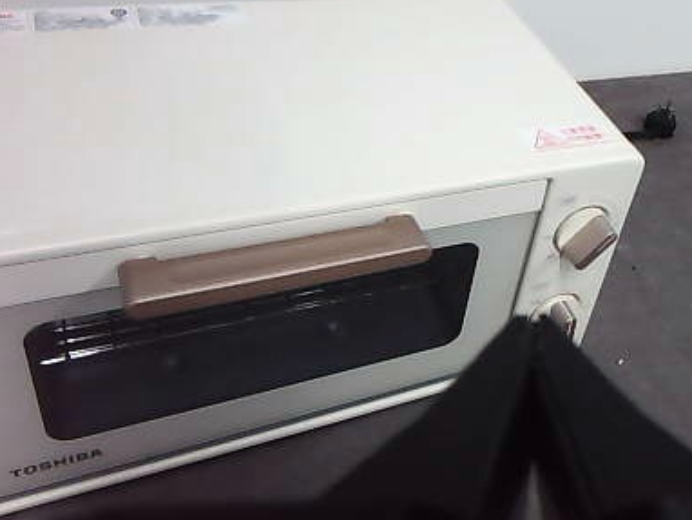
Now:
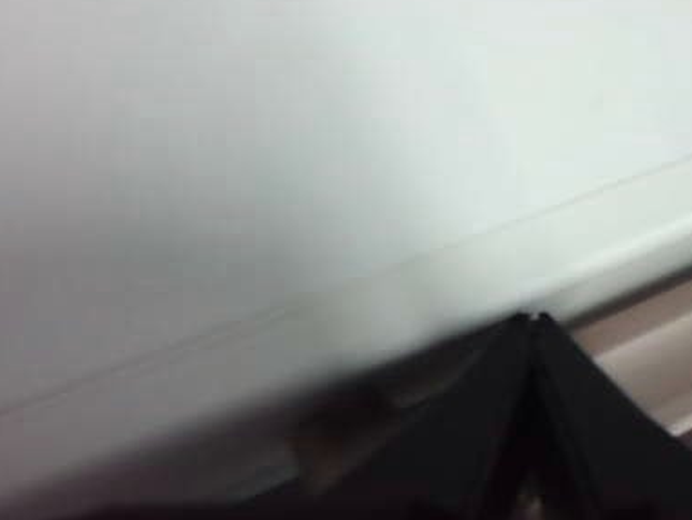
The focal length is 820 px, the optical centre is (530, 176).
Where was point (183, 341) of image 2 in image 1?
[91, 221]
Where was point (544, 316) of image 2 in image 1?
on the gripper
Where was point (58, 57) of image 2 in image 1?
[66, 141]
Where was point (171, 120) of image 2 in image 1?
[103, 163]
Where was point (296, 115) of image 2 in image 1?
[150, 165]
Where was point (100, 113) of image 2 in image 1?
[77, 159]
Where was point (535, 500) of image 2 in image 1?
on the gripper
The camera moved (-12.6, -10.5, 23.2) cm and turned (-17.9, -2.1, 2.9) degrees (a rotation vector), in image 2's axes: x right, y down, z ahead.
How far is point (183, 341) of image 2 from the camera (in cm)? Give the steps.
Same point in image 1: (91, 221)
Lens distortion: small
With the camera's turn undone = (91, 221) rotated by (17.9, 2.1, -2.9) degrees = (114, -16)
Shift in y = -16 − 341 = -357 px
Pixels from centre = -16 − 176 = -192 px
Depth = (focal length × move down − pixels from centre × move ahead) ÷ shift = (820 × (-10.5) − (-192) × 23.2) ÷ (-357) = (-8610 − (-4454.4)) ÷ (-357) = -4155.6 ÷ (-357) = 11.6 cm
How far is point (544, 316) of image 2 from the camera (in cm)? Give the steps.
Same point in image 1: it moves with the camera, so can't triangulate
Depth ≈ 12.8 cm
